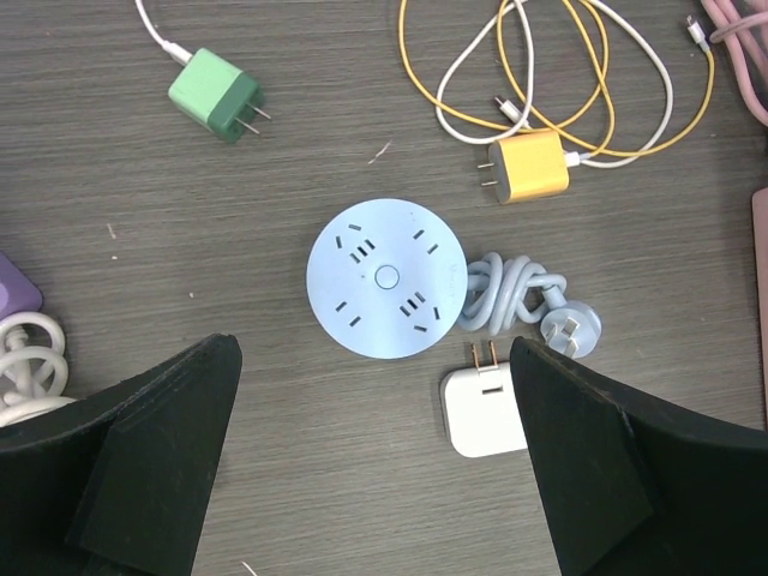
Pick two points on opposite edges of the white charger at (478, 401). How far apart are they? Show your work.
Physical span ≈ 5.8 cm
Edge pixels: (471, 367), (490, 455)
Span in the image = √((490 - 471)² + (455 - 367)²) = 90 px
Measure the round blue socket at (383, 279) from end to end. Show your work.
Physical span ≈ 9.8 cm
Edge pixels: (307, 279), (467, 279)
Span in the image = 467 - 307 = 160 px
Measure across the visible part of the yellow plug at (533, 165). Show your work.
Physical span ≈ 6.0 cm
Edge pixels: (492, 173), (577, 157)
Span in the image = √((577 - 492)² + (173 - 157)²) = 86 px
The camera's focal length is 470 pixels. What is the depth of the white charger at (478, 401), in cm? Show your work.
Distance = focal length × physical span / span in the image = 470 × 5.8 / 90 = 30.3 cm
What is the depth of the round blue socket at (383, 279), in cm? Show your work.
Distance = focal length × physical span / span in the image = 470 × 9.8 / 160 = 28.8 cm
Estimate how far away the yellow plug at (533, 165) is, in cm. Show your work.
Distance = focal length × physical span / span in the image = 470 × 6.0 / 86 = 32.8 cm
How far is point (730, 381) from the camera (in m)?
0.343
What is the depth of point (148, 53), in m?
0.317
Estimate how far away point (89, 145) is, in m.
0.309
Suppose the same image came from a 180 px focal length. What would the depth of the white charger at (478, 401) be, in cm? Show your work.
Distance = focal length × physical span / span in the image = 180 × 5.8 / 90 = 11.6 cm
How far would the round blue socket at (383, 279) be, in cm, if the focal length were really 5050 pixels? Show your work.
Distance = focal length × physical span / span in the image = 5050 × 9.8 / 160 = 309.3 cm
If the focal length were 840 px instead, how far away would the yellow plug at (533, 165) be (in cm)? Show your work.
Distance = focal length × physical span / span in the image = 840 × 6.0 / 86 = 58.6 cm
